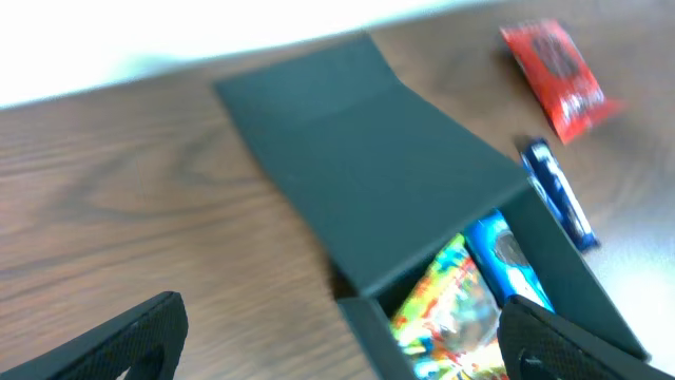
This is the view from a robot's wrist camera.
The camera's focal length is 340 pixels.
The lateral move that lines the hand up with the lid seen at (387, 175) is 42 millimeters right.
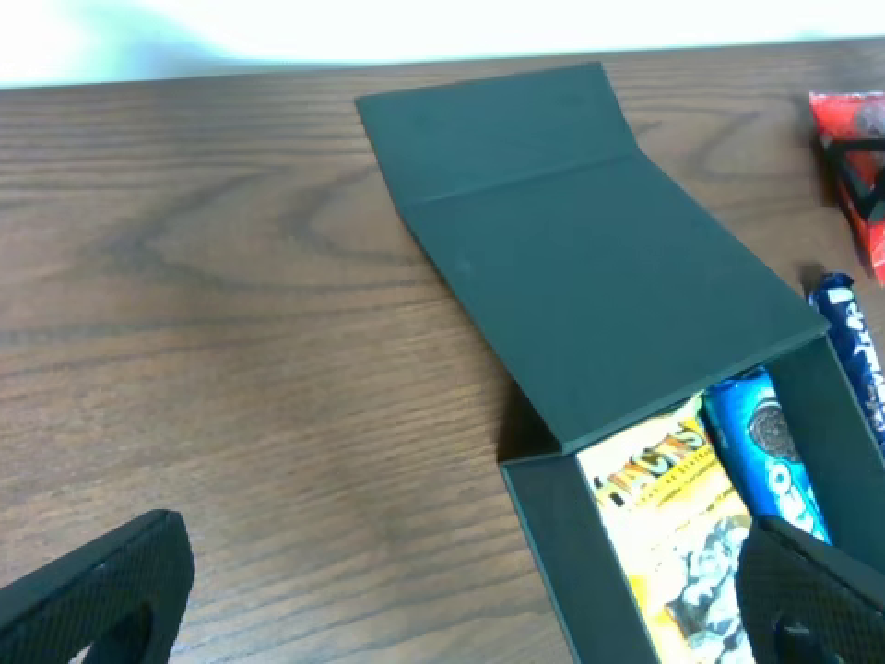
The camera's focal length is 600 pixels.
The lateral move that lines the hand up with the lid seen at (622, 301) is 92 millimeters right.
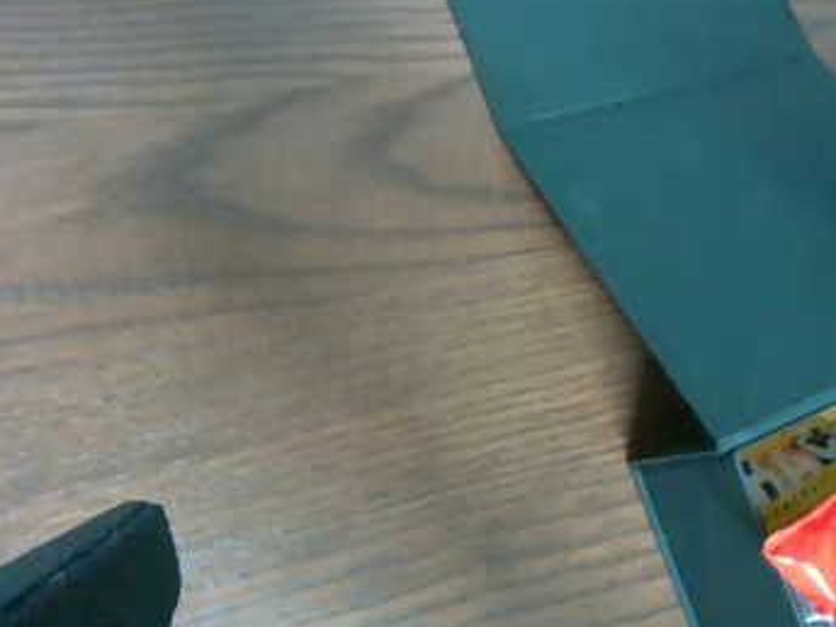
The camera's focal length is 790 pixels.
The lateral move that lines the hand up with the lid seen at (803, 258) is 117 millimeters right.
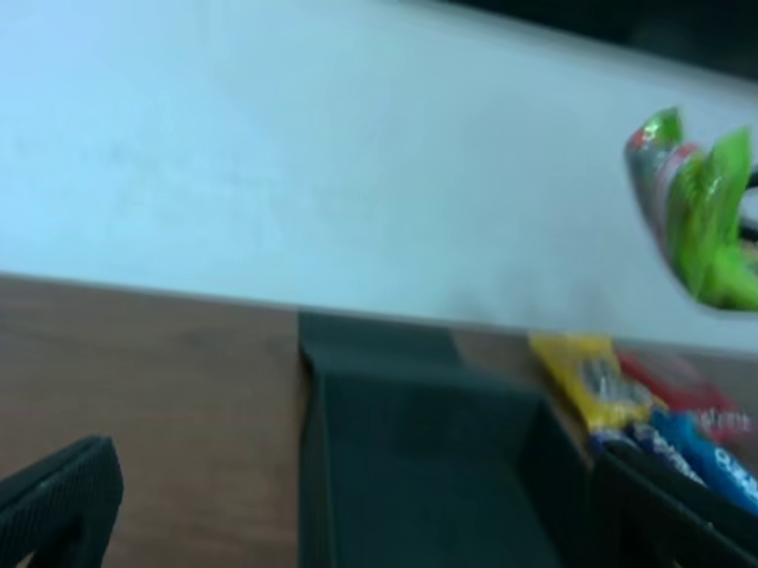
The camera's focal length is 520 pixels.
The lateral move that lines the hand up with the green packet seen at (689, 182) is 210 millimeters right.
